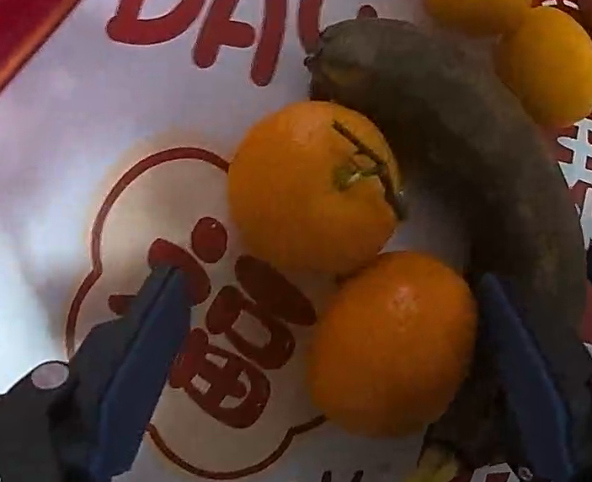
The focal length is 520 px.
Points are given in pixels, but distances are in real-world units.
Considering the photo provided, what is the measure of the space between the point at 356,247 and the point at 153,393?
2.03 inches

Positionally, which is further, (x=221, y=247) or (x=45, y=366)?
(x=221, y=247)

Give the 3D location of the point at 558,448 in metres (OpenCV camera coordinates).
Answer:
(0.040, 0.035, 0.070)

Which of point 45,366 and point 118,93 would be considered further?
point 118,93

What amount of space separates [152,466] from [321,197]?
0.297 feet

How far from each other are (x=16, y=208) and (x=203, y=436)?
0.077 meters

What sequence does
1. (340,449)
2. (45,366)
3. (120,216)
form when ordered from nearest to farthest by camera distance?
1. (45,366)
2. (120,216)
3. (340,449)

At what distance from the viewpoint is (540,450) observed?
77 mm

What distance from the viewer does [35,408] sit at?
74 millimetres

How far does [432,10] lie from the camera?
0.425ft

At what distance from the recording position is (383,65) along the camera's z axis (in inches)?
4.42

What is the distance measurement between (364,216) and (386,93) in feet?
0.099

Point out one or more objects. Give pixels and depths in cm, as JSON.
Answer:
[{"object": "mandarin", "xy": [389, 343], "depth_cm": 10.8}]

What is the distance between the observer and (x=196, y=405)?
0.134 metres

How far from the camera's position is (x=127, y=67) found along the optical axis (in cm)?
12.0

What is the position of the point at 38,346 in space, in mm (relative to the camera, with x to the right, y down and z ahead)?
(-66, 30, 122)

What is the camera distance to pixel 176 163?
0.126m

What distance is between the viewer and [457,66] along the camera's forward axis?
11.2cm
